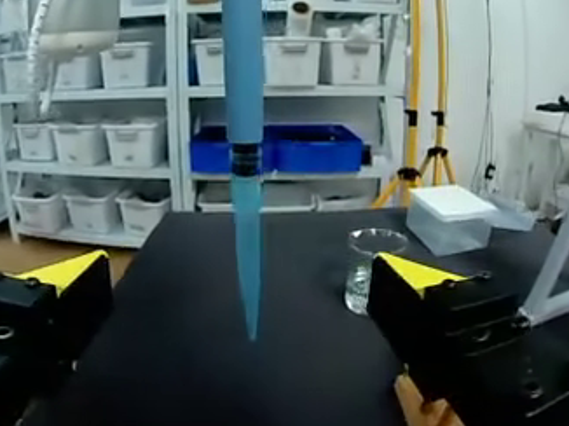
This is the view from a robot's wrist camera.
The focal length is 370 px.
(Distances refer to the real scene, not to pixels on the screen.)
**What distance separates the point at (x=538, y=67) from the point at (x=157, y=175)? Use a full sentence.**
Measured in 3D, the distance from the point at (x=538, y=67) to the point at (x=157, y=175) is 9.3 feet.

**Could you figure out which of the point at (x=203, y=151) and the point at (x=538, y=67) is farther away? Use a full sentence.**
Out of the point at (x=203, y=151) and the point at (x=538, y=67), the one further from the camera is the point at (x=538, y=67).

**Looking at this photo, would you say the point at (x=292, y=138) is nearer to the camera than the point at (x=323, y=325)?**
No.

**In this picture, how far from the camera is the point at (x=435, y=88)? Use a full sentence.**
The depth of the point at (x=435, y=88) is 7.2 feet.

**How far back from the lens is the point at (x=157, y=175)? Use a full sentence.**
Looking through the camera, the point at (x=157, y=175) is about 6.0 feet away.

